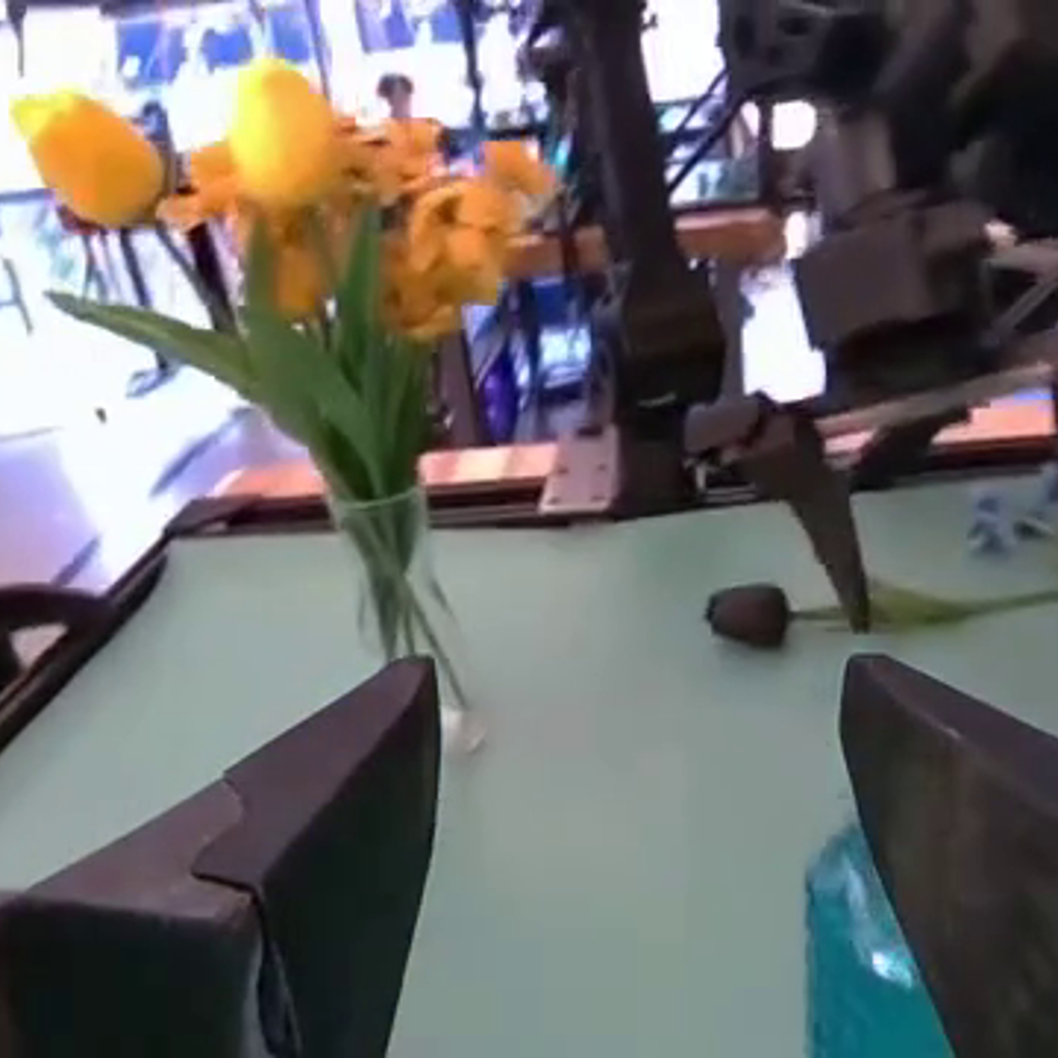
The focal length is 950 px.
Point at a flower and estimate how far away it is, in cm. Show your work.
Pixel: (95, 157)
Edge pixels: (49, 191), (122, 118)
Span in the image = √((122 − 49)² + (191 − 118)²) = 103 px
Actual span ≈ 3.3 cm
Distance from the camera = focal length × actual span / span in the image = 950 × 3.3 / 103 = 30.4 cm
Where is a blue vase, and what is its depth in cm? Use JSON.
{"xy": [868, 1000], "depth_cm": 21.2}
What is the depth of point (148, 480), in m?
3.247
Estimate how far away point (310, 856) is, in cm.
6.5
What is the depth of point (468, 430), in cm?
203.2
